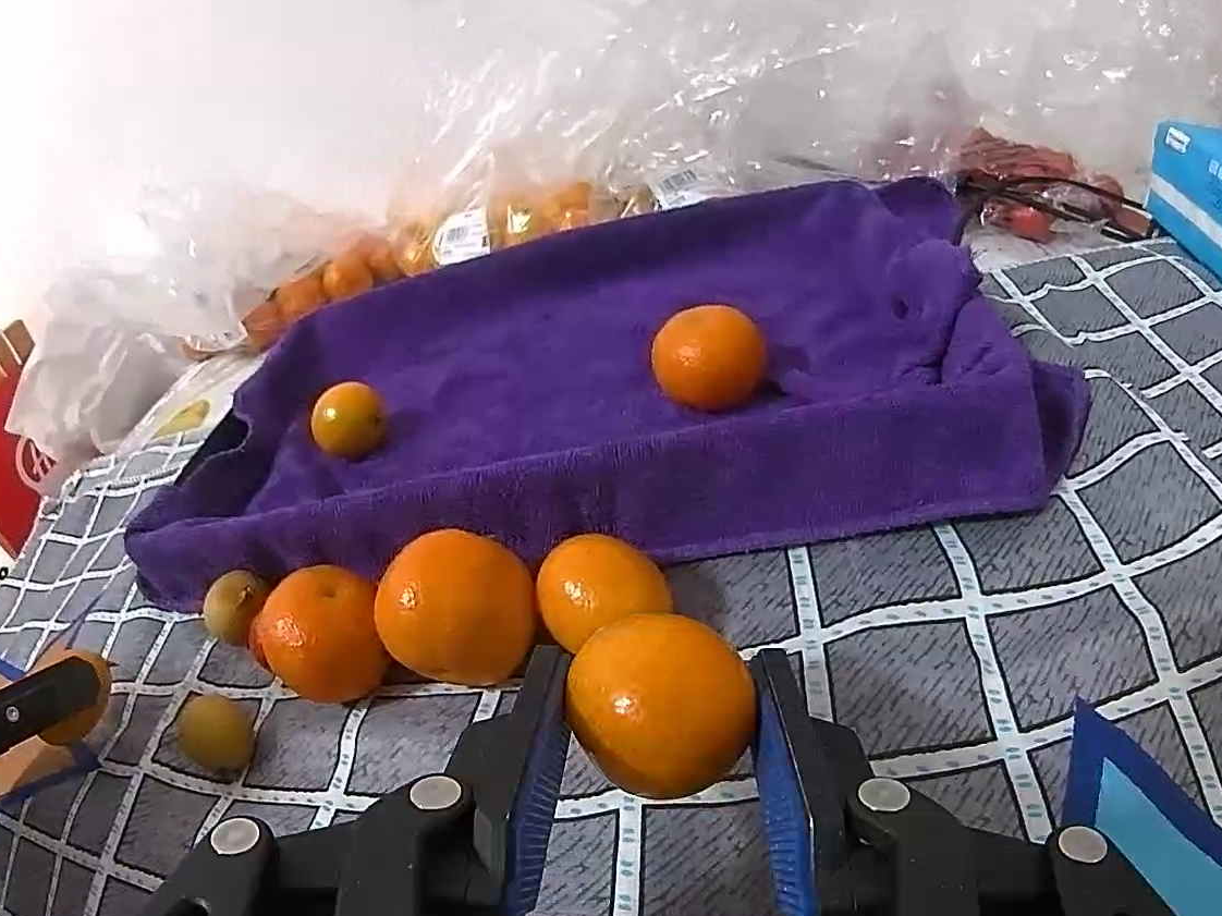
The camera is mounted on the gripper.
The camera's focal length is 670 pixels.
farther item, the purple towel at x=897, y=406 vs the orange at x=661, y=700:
The purple towel.
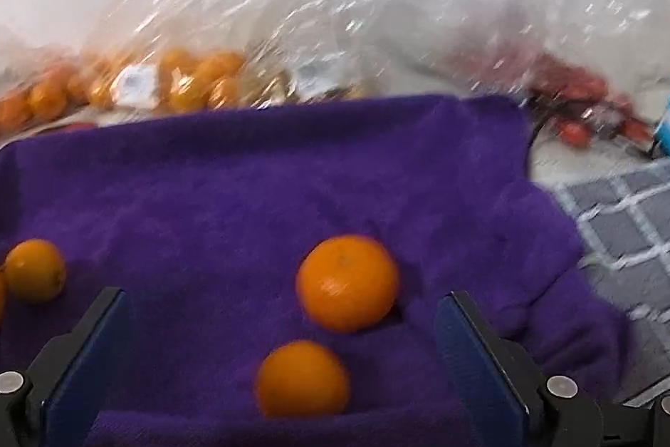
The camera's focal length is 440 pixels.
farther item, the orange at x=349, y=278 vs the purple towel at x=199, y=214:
The purple towel.
